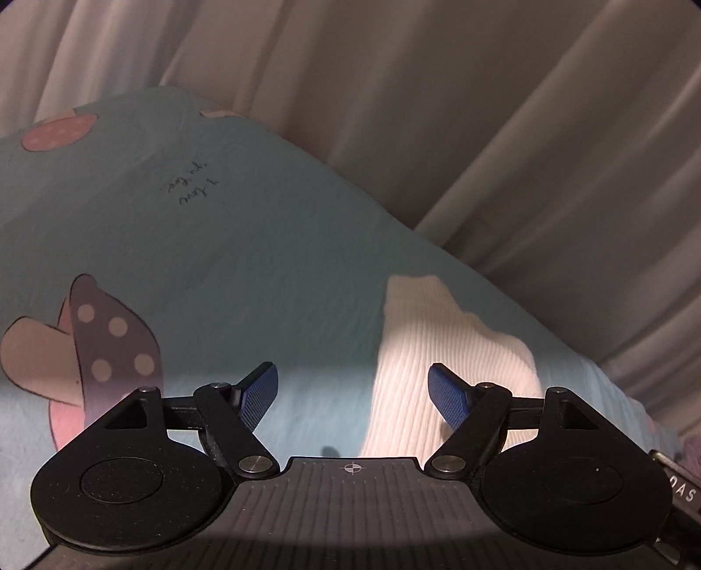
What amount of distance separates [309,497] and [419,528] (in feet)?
0.07

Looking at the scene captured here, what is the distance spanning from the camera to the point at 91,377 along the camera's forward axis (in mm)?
159

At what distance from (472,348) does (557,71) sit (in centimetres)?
35.4

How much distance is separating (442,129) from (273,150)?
241 mm

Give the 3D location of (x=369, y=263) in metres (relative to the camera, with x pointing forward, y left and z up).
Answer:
(0.359, -0.021, 0.029)

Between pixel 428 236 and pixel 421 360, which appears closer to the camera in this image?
pixel 421 360

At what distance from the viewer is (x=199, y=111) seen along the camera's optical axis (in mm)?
429

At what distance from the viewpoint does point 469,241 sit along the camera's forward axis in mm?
514

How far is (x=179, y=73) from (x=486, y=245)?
64.4 centimetres

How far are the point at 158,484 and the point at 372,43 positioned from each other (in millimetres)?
495

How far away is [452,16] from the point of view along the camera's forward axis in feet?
0.95

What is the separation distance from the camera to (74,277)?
0.627 feet

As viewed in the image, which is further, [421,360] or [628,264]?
[628,264]

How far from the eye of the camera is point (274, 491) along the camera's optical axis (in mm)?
53

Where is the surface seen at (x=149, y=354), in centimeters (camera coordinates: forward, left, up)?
(19.2, 13.8, -4.5)

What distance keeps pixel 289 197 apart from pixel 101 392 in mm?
294

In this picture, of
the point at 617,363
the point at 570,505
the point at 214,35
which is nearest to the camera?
the point at 570,505

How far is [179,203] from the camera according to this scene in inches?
11.53

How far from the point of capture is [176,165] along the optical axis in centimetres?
32.7

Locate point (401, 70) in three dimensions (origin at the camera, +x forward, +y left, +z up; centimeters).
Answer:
(36.5, -6.8, 29.4)

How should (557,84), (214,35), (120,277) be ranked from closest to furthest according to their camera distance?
1. (120,277)
2. (557,84)
3. (214,35)

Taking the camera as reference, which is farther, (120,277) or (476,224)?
(476,224)

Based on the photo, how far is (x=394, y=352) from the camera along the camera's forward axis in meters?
0.27
